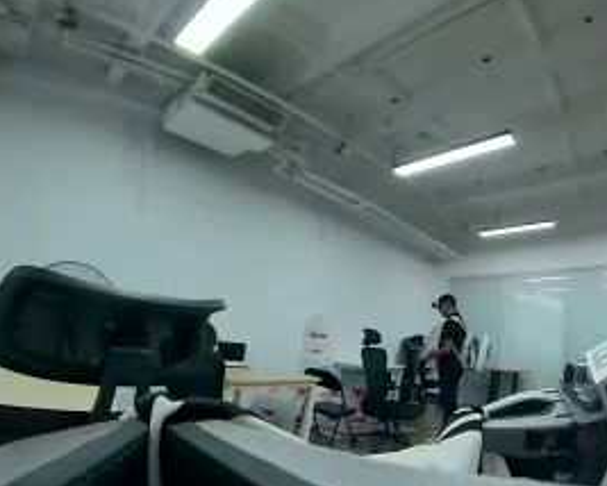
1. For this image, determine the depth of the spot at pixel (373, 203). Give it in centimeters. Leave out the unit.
528
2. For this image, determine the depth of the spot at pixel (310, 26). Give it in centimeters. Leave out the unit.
275
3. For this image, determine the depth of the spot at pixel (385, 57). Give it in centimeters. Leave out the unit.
301
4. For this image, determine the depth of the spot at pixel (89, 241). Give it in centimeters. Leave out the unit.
249
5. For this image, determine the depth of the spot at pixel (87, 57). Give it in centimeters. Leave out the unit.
239
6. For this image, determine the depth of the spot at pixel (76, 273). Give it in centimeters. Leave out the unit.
215
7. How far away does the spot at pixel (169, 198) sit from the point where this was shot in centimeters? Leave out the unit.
315
